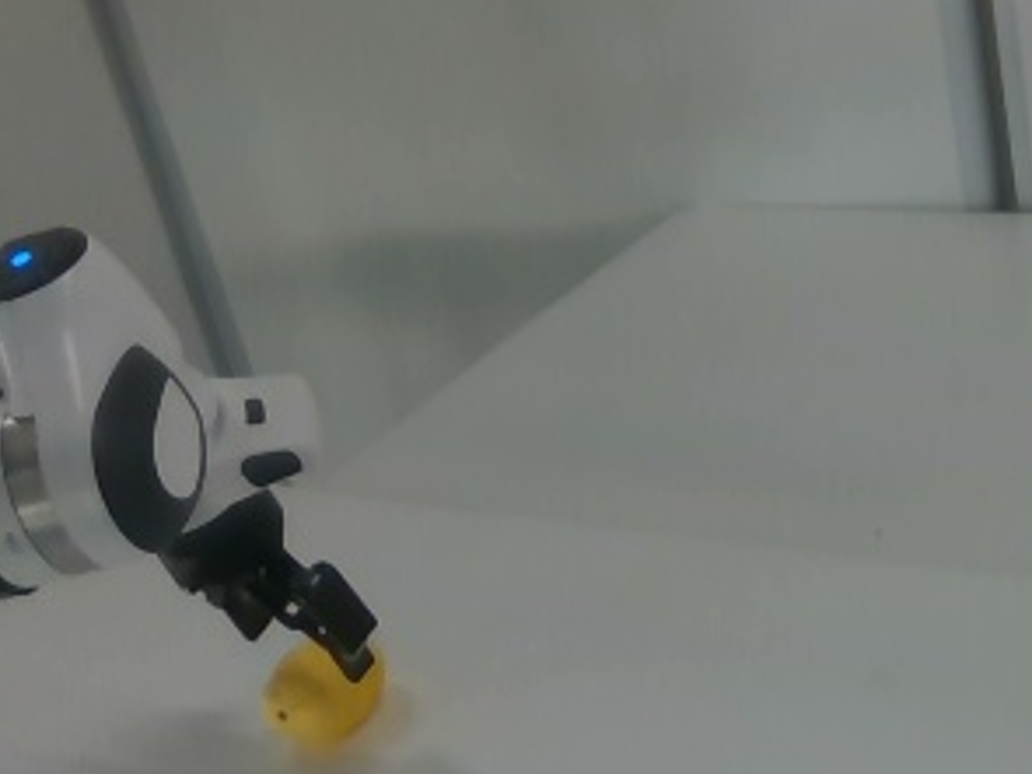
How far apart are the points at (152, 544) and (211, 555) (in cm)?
14.3
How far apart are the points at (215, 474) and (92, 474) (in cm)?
13.6
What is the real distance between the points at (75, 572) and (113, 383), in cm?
10.1
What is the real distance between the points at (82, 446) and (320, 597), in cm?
22.9
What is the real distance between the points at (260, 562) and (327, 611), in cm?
4.9
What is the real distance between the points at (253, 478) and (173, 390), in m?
0.099
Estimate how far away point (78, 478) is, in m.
1.070
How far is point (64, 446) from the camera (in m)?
1.071
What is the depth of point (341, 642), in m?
1.300
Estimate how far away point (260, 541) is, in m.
1.265
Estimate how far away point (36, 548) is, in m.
1.087
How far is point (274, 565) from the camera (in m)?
1.280
